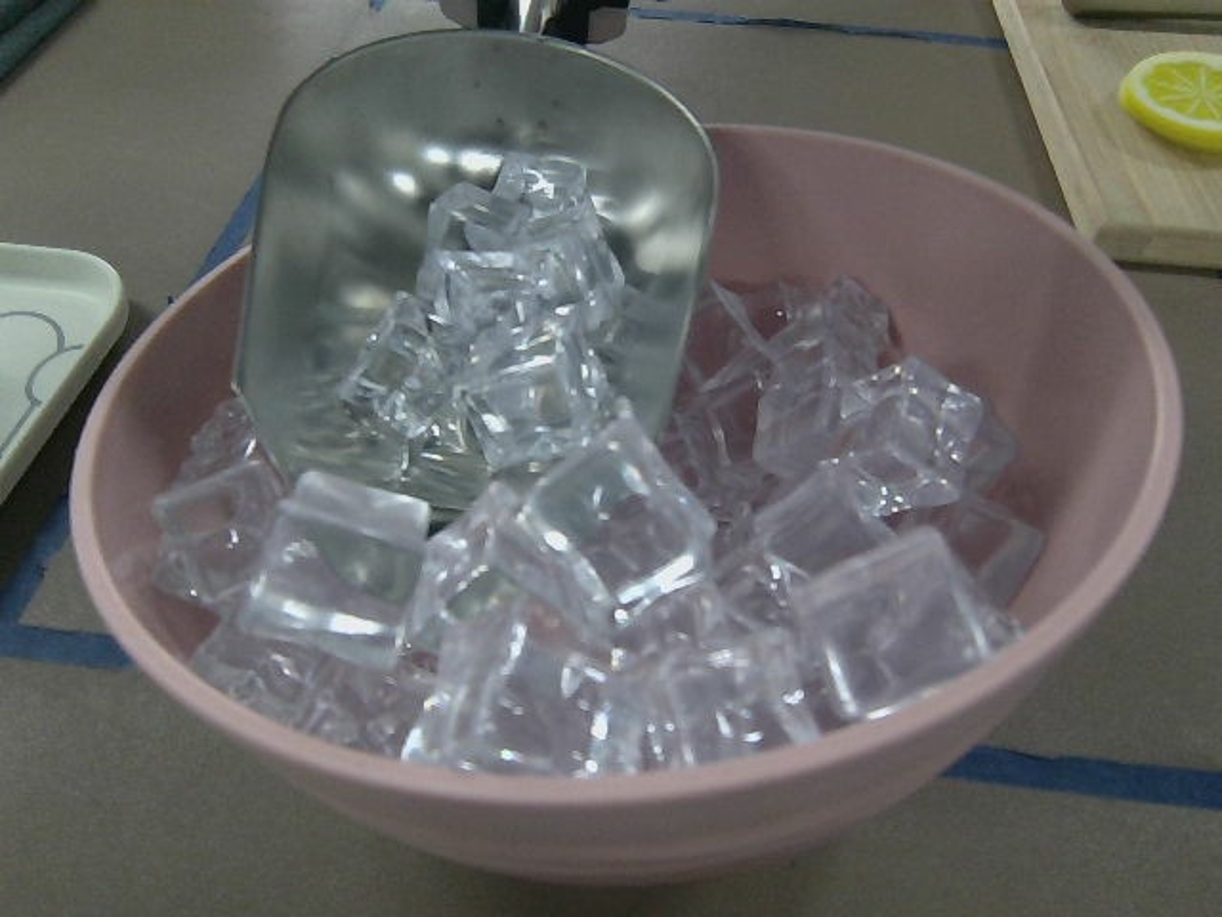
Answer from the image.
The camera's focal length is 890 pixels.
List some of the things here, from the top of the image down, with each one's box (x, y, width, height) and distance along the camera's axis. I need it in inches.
- wooden cutting board: [995, 0, 227, 267], 14.0 in
- lemon slice: [1119, 52, 103, 99], 14.9 in
- pink bowl: [71, 126, 1111, 757], 8.3 in
- clear ice cube: [426, 181, 103, 69], 8.4 in
- white tray: [0, 243, 128, 259], 12.4 in
- clear ice cube: [338, 292, 111, 145], 7.6 in
- clear ice cube: [458, 317, 153, 153], 7.3 in
- clear ice cube: [176, 397, 82, 86], 7.4 in
- clear ice cube: [750, 464, 144, 111], 6.8 in
- clear ice cube: [237, 472, 191, 197], 6.4 in
- clear ice cube: [411, 481, 196, 169], 6.3 in
- clear ice cube: [794, 527, 224, 193], 5.9 in

